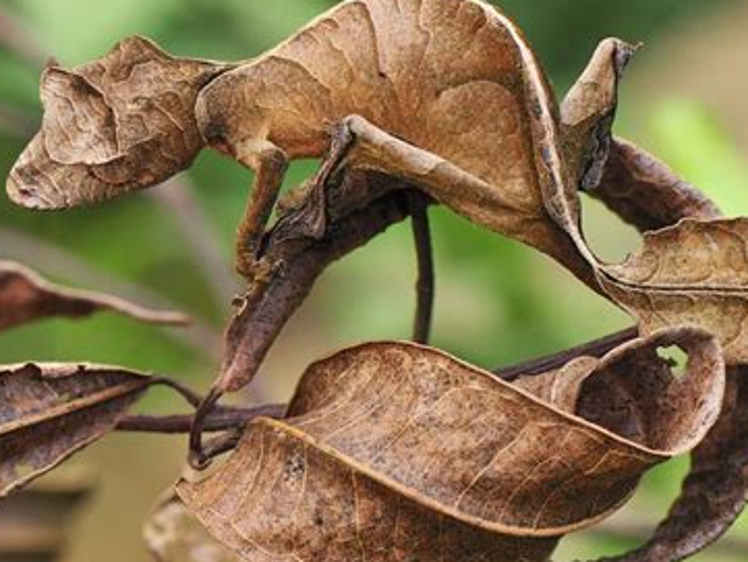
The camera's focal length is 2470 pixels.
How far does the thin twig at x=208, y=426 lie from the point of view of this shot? Depth: 186 millimetres.
